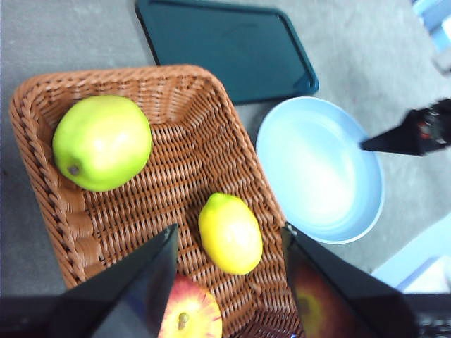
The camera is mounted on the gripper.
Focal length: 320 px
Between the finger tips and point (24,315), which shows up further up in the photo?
the finger tips
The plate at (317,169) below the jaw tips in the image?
no
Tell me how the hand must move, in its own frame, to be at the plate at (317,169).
4.9 inches to the right, then 3.6 inches down, then 12.6 inches forward
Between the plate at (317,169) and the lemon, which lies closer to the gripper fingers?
lemon
